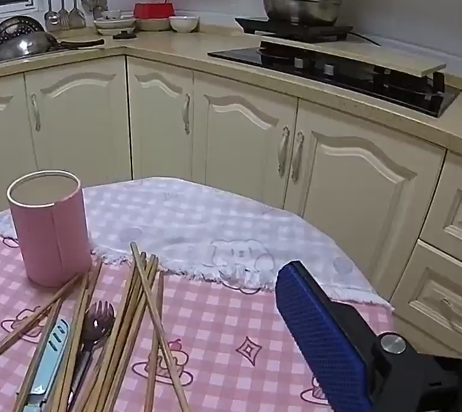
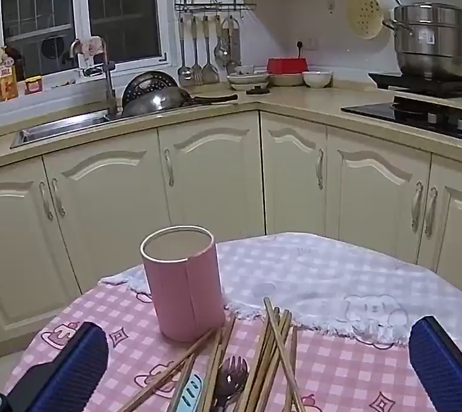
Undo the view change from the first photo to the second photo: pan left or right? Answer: right
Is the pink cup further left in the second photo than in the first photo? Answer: no
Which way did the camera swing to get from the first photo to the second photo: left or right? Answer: left
